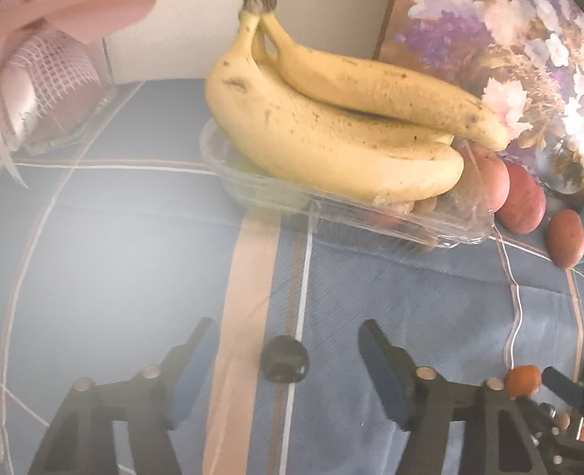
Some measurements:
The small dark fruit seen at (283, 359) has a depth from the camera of 4.7 inches.
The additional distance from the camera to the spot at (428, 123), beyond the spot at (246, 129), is 1.0 inches.
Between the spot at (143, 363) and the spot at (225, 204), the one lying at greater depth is the spot at (225, 204).
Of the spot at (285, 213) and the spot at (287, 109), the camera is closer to the spot at (287, 109).
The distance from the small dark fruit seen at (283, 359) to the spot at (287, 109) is 5.0 inches.
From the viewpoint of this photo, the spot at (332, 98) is 5.4 inches away.
